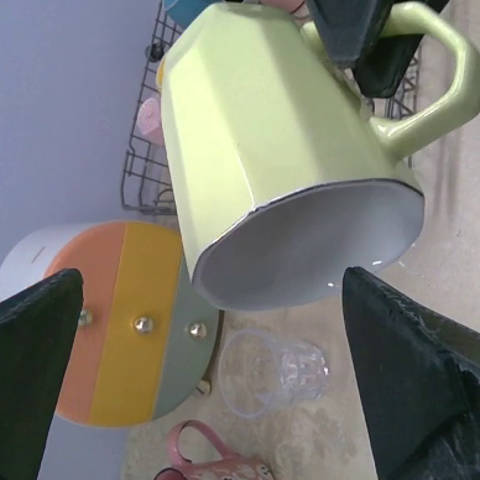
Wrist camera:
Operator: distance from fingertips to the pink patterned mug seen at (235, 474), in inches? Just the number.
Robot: 17.1
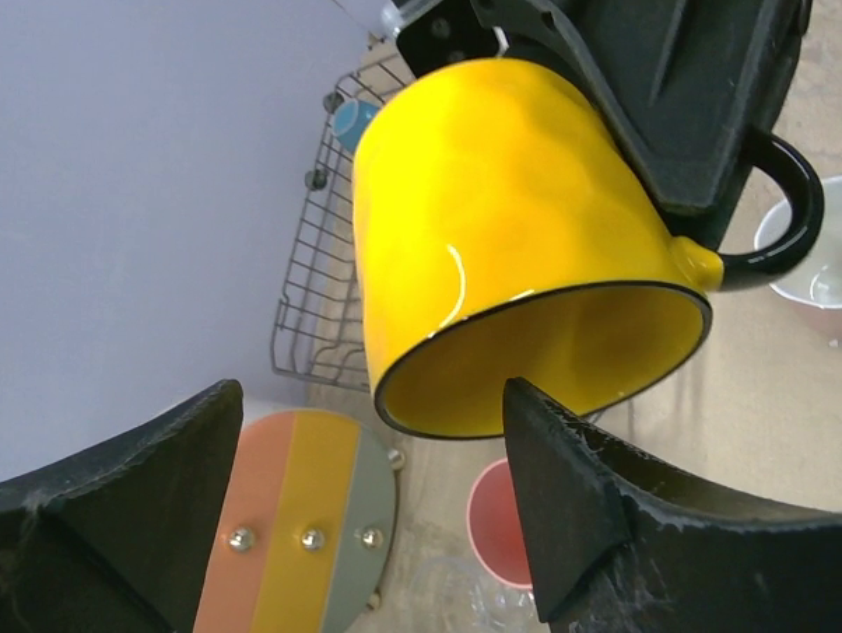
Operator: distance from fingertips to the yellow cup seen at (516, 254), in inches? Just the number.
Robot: 2.3
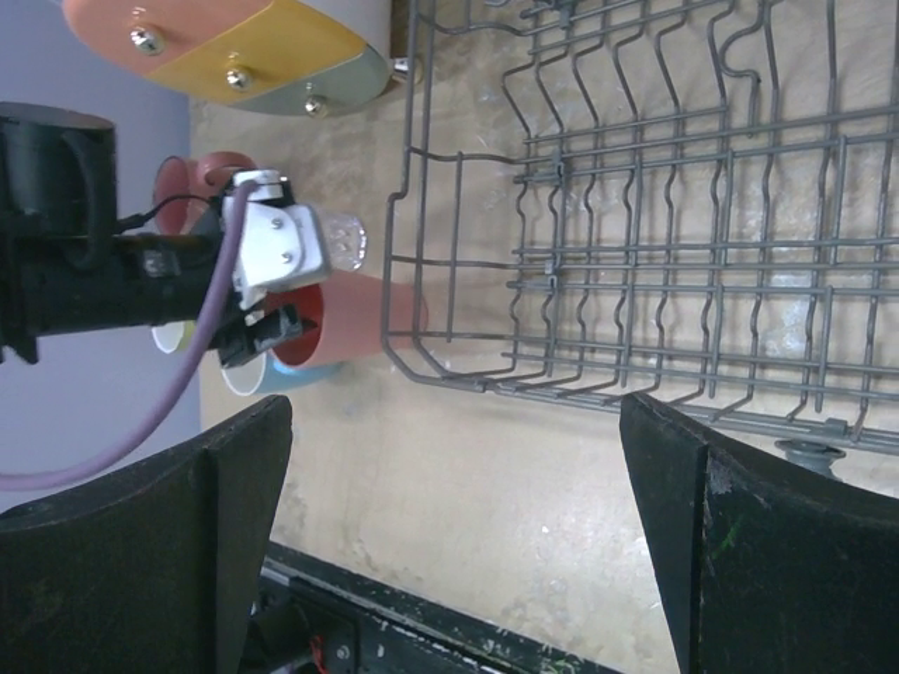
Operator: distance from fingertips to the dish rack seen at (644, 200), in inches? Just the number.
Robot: 11.5
